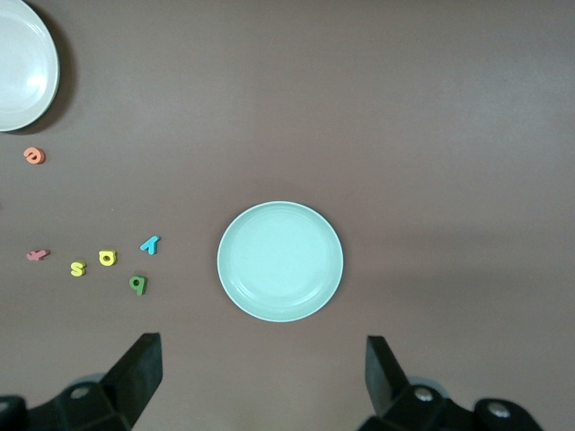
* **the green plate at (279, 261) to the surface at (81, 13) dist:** 479 mm
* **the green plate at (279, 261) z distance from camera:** 566 mm
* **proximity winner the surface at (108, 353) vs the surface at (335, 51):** The surface at (335, 51)
